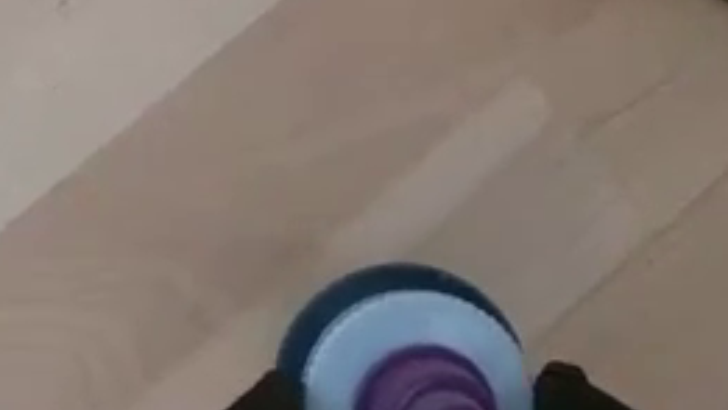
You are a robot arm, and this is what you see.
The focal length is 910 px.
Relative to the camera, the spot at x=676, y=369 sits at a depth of 206 mm.
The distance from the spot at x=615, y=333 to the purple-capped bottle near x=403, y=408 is 125 mm.
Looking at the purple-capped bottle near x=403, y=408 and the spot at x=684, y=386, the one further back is the spot at x=684, y=386.
